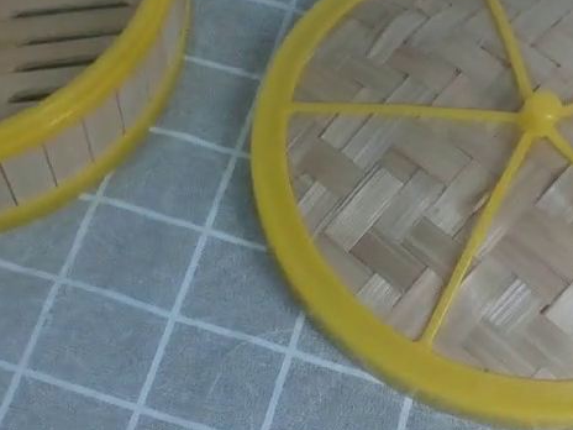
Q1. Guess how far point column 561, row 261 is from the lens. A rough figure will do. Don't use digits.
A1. Forty-two centimetres.

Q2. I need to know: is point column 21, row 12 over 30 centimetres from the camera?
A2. Yep.

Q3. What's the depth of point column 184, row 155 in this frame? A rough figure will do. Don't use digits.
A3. Forty-eight centimetres.

